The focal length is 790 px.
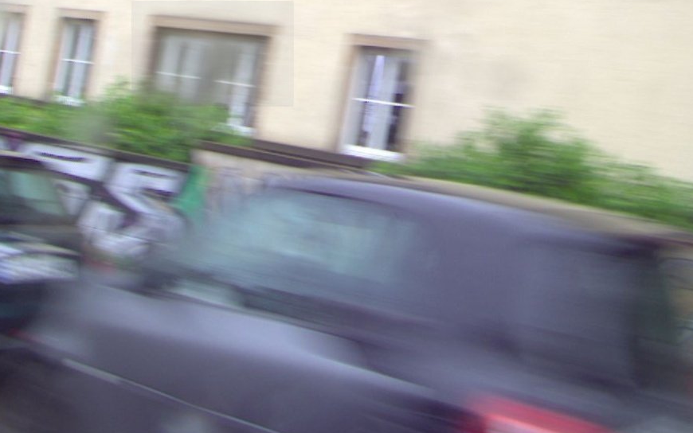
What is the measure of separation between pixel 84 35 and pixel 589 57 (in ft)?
35.7

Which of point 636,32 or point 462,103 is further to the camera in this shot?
point 462,103

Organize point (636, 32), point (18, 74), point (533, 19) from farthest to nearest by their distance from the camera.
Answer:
1. point (18, 74)
2. point (533, 19)
3. point (636, 32)

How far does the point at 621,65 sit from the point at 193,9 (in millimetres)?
8199

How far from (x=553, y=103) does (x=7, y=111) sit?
9734 millimetres

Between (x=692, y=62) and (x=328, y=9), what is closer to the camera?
(x=692, y=62)

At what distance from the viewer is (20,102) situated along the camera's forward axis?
17.1 m

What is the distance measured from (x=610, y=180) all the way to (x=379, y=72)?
6.90 meters

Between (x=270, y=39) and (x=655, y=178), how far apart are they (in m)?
7.08

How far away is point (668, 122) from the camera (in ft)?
35.3

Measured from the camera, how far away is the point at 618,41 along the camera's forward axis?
11.1 metres

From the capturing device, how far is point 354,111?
13.5 m

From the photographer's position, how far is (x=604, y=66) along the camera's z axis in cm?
1122

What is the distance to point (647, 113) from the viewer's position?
10928 mm

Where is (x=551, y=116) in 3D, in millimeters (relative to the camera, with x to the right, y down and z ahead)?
(3058, -1439, 11610)

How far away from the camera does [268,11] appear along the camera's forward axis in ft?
46.7

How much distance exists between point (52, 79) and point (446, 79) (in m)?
9.35

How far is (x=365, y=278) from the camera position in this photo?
3.88 m

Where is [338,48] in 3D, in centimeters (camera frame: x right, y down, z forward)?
(-15, -281, 1353)

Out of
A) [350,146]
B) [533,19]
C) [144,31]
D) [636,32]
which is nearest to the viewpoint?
[636,32]

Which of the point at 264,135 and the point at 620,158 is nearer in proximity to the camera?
the point at 620,158

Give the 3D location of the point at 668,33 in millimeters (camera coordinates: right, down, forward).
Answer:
(4496, -2459, 10804)

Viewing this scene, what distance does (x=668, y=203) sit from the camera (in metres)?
8.76
